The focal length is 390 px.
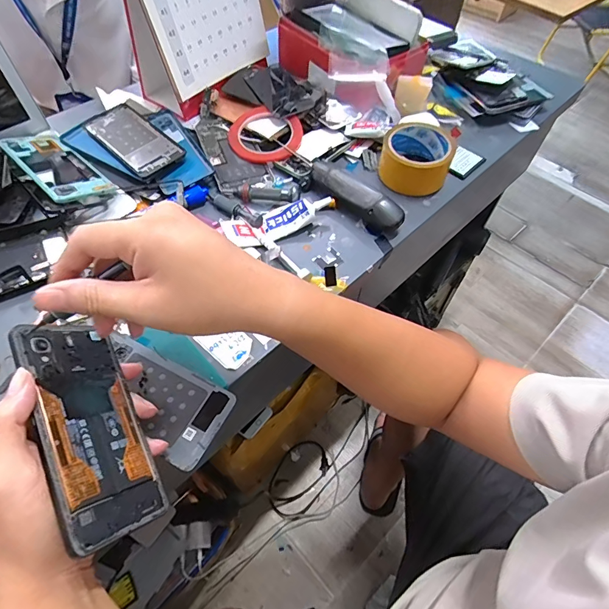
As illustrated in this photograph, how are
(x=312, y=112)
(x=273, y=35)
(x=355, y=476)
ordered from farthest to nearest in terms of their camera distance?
(x=355, y=476) → (x=273, y=35) → (x=312, y=112)

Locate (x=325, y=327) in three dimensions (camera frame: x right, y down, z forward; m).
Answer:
(0.015, 0.017, 0.283)

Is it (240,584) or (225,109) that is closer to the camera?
(225,109)

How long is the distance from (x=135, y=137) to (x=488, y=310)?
1.16 m

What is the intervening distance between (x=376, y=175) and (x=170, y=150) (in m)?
0.28

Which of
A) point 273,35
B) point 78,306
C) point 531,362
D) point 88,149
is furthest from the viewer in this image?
point 531,362

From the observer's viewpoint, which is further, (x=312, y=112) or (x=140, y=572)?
(x=140, y=572)

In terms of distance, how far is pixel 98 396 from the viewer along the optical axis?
0.30m

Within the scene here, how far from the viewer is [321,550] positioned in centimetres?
91.8

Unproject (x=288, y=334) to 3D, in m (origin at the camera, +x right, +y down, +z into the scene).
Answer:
(-0.011, 0.021, 0.273)

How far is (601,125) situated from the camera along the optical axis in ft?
6.26

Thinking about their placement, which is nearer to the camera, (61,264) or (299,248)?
(61,264)

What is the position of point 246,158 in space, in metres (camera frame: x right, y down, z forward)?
(-0.081, -0.206, 0.554)

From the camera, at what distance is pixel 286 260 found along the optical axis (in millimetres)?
455

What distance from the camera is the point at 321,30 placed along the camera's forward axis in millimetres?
591

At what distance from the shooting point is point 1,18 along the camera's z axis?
29.87 inches

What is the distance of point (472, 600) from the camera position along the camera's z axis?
0.37 metres

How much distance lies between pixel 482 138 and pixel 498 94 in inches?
3.10

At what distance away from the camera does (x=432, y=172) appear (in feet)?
1.66

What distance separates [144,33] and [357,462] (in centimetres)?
98.7

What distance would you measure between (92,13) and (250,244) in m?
0.66

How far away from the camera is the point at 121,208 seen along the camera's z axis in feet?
1.63

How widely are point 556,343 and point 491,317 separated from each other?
7.92 inches
